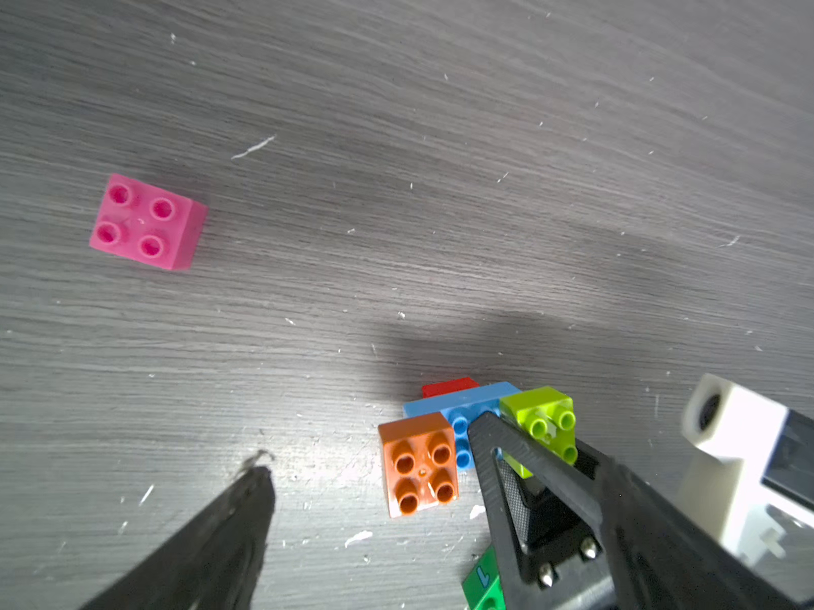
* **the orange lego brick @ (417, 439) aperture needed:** 1.3 in
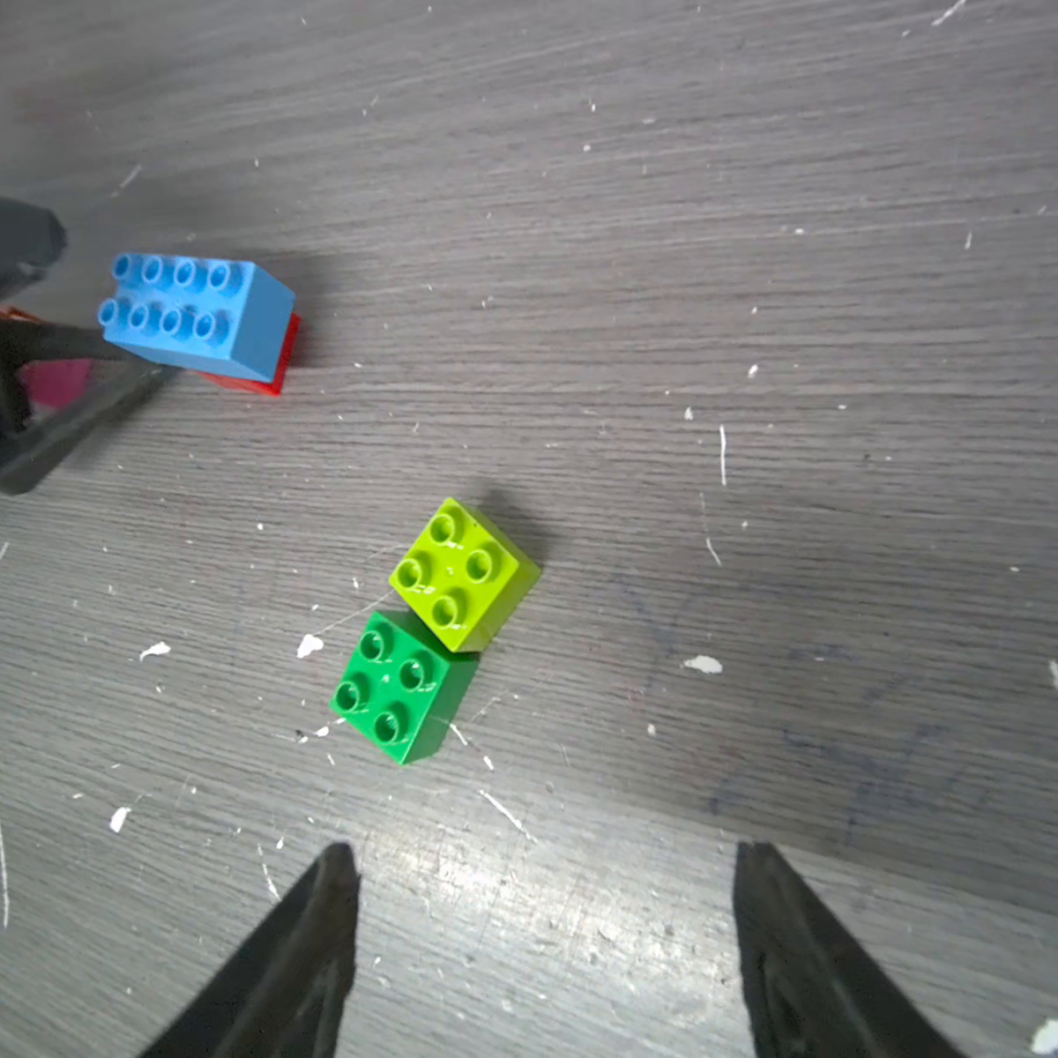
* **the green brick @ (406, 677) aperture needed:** 1.4 in
